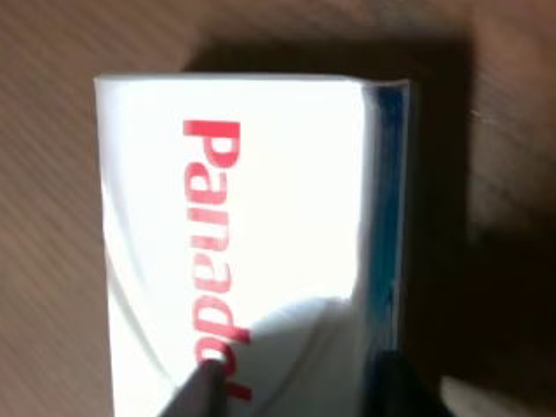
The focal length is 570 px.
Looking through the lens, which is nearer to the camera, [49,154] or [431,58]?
[431,58]

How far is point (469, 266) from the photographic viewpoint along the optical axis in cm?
9.5

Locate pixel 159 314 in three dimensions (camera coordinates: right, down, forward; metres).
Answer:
(-0.021, 0.019, 0.101)

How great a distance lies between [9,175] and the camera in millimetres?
149

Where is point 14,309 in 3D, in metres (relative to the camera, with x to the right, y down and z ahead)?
(-0.073, 0.028, 0.159)

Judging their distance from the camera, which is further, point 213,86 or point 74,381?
point 74,381

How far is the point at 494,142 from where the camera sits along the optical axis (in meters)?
0.089

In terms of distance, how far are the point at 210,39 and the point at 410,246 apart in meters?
0.056

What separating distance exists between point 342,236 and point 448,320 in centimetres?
3.1

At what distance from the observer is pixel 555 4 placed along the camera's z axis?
0.081 m

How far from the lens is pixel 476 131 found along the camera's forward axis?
90mm

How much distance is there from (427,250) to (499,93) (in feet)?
0.094

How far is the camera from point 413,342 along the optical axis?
10.2cm

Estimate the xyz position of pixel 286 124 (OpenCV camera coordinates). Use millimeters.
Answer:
(1, -12, 82)

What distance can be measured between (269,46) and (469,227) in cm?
4.9

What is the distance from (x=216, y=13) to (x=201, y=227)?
0.147 ft

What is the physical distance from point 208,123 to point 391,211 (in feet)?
0.104

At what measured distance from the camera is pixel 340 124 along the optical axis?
3.07 inches

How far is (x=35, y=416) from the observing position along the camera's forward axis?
163 millimetres

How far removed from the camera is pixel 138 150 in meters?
0.097

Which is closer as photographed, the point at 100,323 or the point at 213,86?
the point at 213,86
